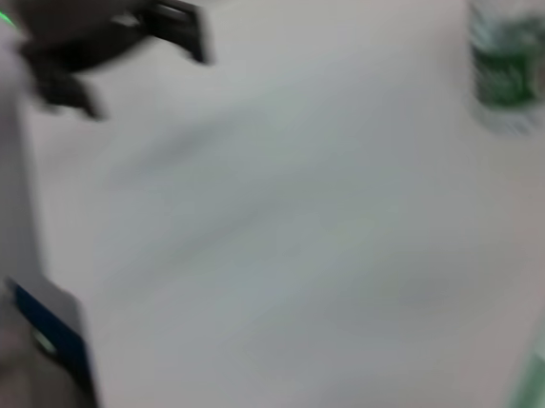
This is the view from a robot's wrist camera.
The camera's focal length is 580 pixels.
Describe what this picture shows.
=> A blurry view looking down at a mostly empty white table, with a clear, green-labelled bottle near the top right and a dark object at the top left.
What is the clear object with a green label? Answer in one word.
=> Bottle
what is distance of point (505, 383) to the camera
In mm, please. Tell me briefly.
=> Measured from the camera, point (505, 383) is 316 mm away.
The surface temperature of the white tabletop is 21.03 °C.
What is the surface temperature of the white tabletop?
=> The surface temperature of the white tabletop is 21.03 °C.
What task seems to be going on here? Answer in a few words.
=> Unclear; no task is evident
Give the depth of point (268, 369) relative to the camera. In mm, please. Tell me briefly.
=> Point (268, 369) lies at roughly 366 mm from the camera.
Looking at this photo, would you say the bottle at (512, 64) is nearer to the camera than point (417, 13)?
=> yes
